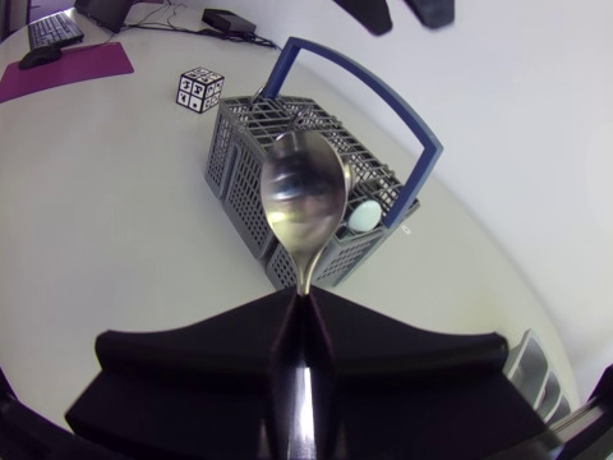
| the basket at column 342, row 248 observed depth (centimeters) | 22 |
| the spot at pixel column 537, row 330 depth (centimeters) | 46 |
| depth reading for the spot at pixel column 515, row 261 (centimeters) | 59 |
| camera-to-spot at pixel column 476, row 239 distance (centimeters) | 57 |
